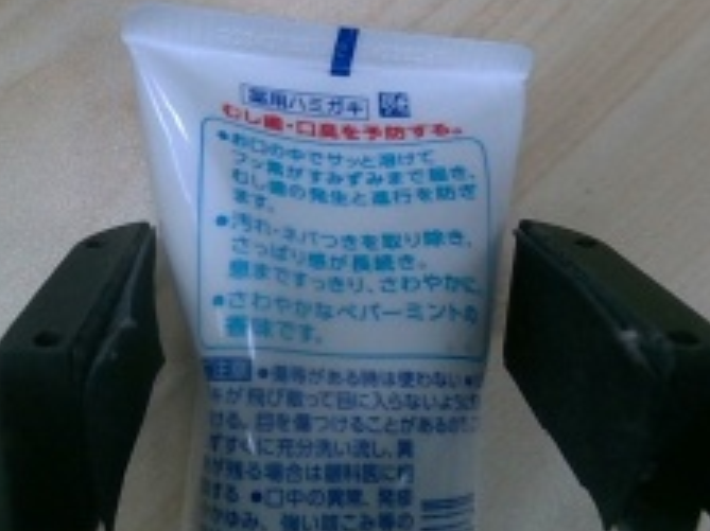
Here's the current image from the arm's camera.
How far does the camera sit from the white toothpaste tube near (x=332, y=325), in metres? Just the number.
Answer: 0.09
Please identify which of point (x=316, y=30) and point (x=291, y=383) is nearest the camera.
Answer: point (x=291, y=383)
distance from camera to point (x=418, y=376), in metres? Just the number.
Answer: 0.09
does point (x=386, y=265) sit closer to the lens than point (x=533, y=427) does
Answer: yep
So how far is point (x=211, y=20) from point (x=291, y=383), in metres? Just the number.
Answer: 0.06
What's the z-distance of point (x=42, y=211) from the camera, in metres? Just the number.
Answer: 0.11
